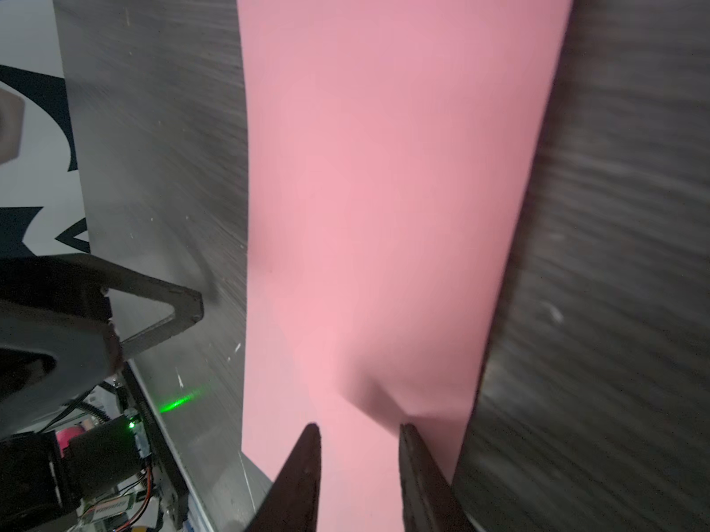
Is the spot at pixel (474, 290) in front of the spot at pixel (249, 34), as seen from the camera? -> Yes.
Which one is closer up, the spot at pixel (478, 123) or the spot at pixel (260, 363)? -> spot at pixel (478, 123)
How far does the spot at pixel (479, 440) lie from the point of view of this shot (centimetres)? Number only. -> 7.8
At what distance from the camera does the spot at pixel (409, 137) appear (centimetres)? Number only. -> 7.3
please estimate depth for the spot at pixel (549, 262)
Answer in centimetres. Number only. -> 6.1
